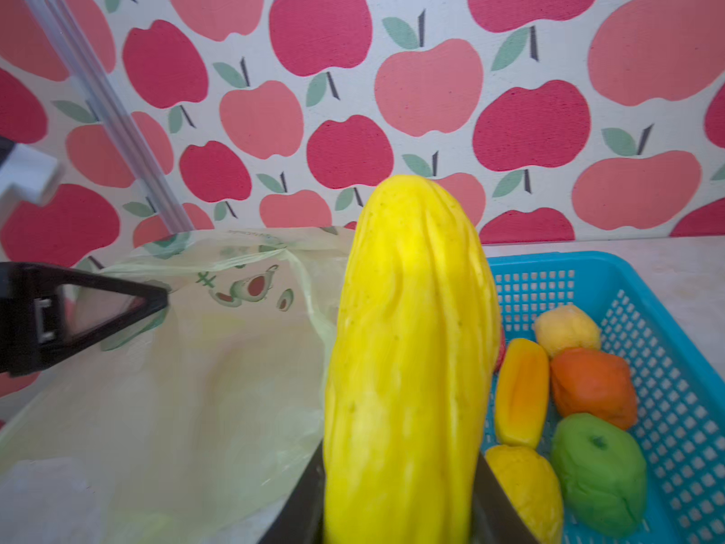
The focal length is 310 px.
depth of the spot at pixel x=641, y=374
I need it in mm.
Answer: I'd estimate 267mm.
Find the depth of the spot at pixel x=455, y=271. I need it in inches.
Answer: It's 2.9in away.
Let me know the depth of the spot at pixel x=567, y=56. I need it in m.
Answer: 0.419m from the camera.
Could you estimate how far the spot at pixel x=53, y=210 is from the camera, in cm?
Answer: 64.0cm, roughly.
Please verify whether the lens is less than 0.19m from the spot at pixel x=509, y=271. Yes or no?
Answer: No
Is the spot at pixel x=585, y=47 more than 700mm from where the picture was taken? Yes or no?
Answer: No
